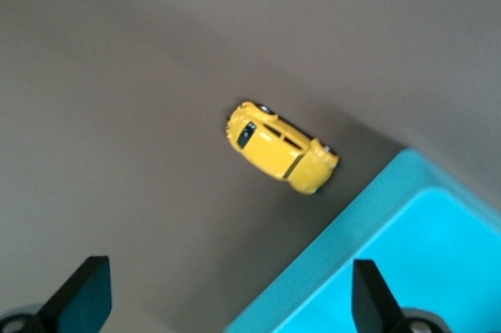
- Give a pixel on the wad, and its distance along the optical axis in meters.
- Not in view
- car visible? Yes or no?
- Yes
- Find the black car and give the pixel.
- Not visible
